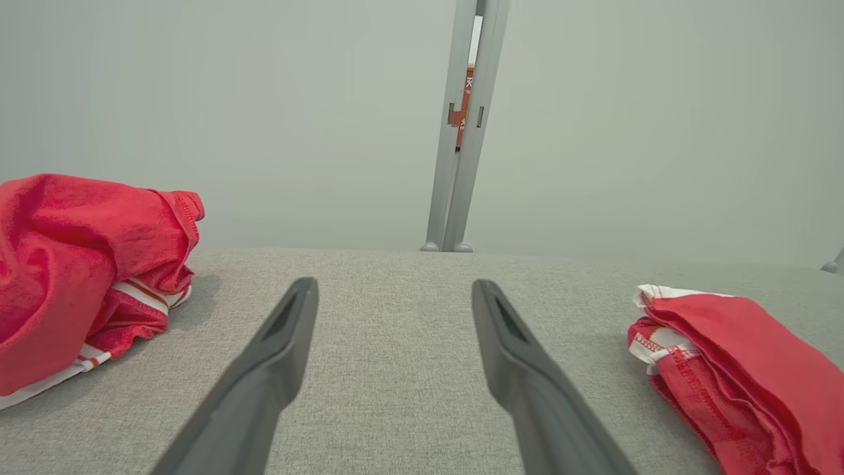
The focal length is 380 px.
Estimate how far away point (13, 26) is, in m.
0.531
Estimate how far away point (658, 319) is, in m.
0.256
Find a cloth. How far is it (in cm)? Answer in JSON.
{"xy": [786, 423], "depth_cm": 18.8}
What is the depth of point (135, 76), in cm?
58.3
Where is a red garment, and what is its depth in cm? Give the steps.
Location: (73, 234)
Edge pixels: (38, 380), (65, 176)
Size in pixels = sqrt((65 - 38)^2 + (380 - 176)^2) = 206 px
Real size ≈ 12.9 cm
Distance = focal length * real size / size in pixels = 380 * 12.9 / 206 = 23.8 cm
